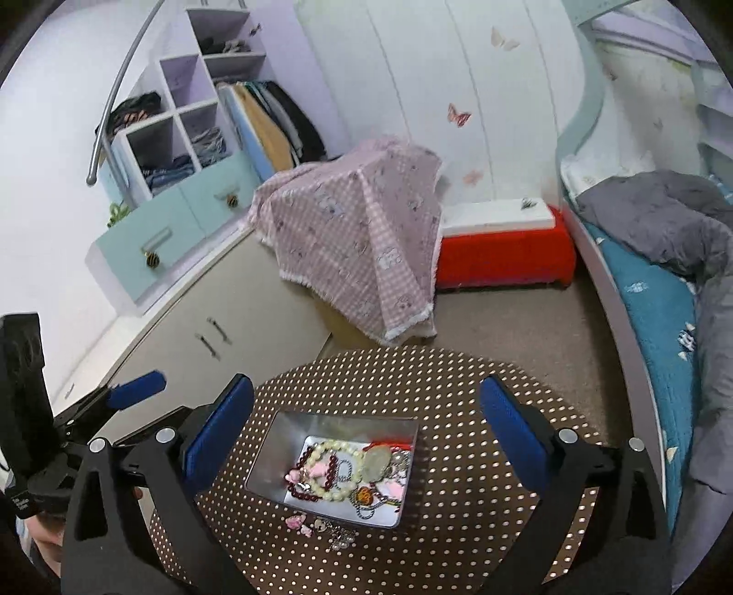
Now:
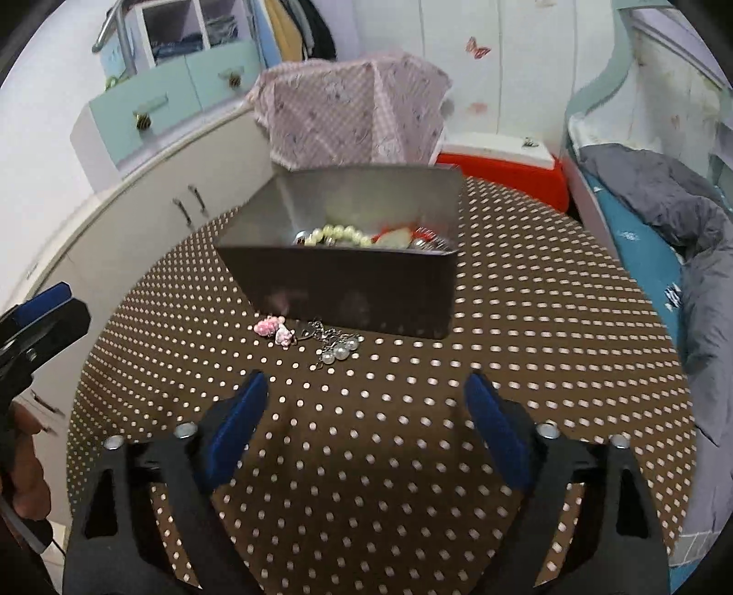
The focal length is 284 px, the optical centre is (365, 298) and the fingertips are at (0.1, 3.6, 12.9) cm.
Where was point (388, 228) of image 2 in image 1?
[375, 440]
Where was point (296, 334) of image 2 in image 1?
[314, 526]
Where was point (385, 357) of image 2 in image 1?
[372, 547]
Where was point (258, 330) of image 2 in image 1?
[289, 525]
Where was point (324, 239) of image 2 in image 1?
[326, 450]
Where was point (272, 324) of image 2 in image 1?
[297, 523]
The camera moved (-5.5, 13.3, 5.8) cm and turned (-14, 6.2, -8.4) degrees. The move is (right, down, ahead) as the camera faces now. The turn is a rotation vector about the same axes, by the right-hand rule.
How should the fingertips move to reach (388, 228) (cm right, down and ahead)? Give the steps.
In image 1: (375, 440)
Lens distortion: too large to triangulate
Estimated depth ≈ 22.9 cm
Right of the camera ≈ 1.9 cm
Down from the camera ≈ -5.8 cm
Offset = (right, down, depth) − fingertips = (1.9, -5.8, 22.9) − (0.1, 3.6, 12.9) = (1.8, -9.4, 10.0) cm
Is that point where the fingertips would close? no
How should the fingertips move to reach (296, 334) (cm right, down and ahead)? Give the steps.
In image 1: (314, 526)
Lens distortion: too large to triangulate
Estimated depth ≈ 18.6 cm
Right of the camera = (x − centre x) × depth / focal length = (296 − 365) × 18.6 / 284 = -4.5 cm
Down from the camera = (y − centre y) × depth / focal length = (334 − 298) × 18.6 / 284 = 2.4 cm
Offset = (right, down, depth) − fingertips = (-4.5, 2.4, 18.6) − (0.1, 3.6, 12.9) = (-4.6, -1.2, 5.7) cm
Is that point where the fingertips would close? no
